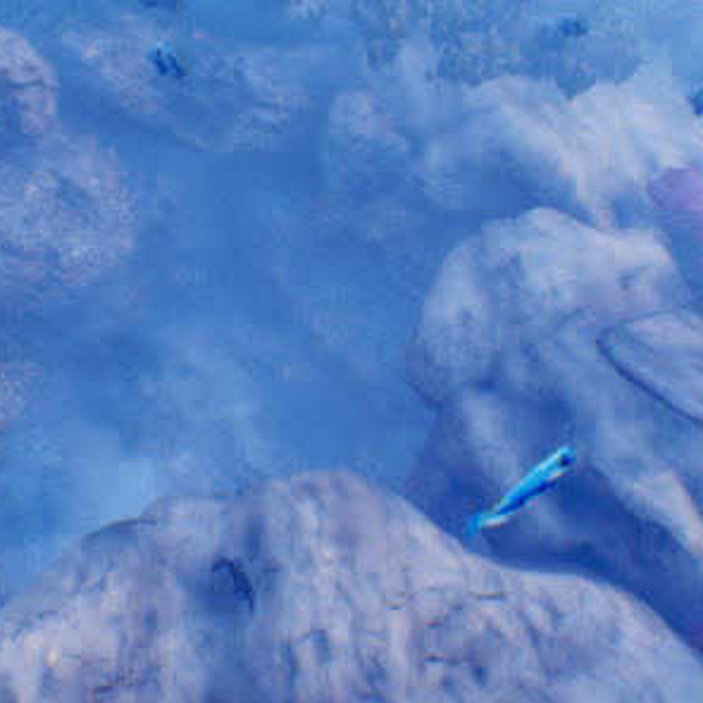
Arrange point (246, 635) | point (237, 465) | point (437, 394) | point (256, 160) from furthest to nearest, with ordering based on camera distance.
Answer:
1. point (237, 465)
2. point (256, 160)
3. point (437, 394)
4. point (246, 635)

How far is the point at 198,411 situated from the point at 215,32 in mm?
6970

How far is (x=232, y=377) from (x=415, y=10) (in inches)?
294

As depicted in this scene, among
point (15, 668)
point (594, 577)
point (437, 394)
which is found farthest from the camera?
point (437, 394)

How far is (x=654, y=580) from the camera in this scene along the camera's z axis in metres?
8.31

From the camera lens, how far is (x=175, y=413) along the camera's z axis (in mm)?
14535

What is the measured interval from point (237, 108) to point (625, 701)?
9251 millimetres

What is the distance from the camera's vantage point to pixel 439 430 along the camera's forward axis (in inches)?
382

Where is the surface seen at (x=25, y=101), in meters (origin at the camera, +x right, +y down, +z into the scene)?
(-4.69, -3.58, 10.09)

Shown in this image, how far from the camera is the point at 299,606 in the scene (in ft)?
23.3

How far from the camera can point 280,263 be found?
13.4 meters

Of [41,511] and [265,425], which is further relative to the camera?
[41,511]

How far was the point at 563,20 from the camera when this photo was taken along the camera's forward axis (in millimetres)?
8898

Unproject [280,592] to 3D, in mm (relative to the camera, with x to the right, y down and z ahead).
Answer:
(-680, 2070, 7171)

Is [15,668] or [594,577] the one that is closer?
[15,668]

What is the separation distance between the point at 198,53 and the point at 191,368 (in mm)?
5992

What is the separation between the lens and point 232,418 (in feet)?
47.0

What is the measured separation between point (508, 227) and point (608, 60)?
5.71 metres

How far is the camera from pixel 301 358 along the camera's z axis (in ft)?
46.2

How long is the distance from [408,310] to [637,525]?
5.20 meters

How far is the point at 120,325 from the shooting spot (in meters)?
13.6

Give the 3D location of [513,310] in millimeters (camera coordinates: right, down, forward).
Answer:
(1982, -578, 9871)

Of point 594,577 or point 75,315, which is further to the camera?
point 75,315
